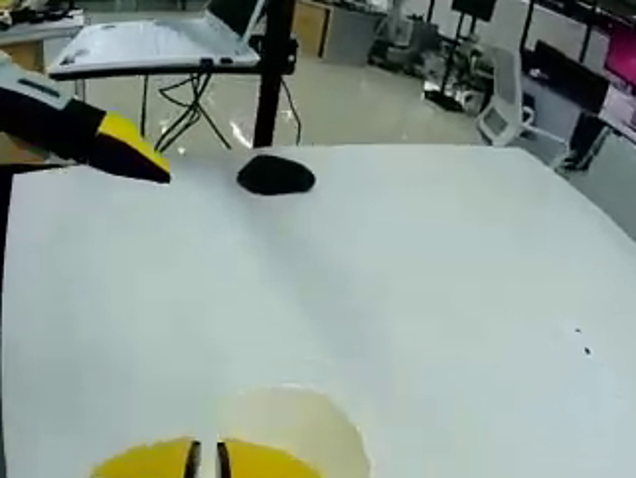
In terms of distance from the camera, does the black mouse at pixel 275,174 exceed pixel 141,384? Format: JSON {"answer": true}
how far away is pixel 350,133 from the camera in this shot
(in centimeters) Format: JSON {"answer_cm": 296.4}
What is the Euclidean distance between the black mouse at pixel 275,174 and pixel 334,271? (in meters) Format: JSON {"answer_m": 0.172}
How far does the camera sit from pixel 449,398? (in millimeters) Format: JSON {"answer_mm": 343}
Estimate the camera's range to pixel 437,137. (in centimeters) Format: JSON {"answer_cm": 342.2}
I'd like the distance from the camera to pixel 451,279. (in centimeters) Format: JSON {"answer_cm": 48.6}
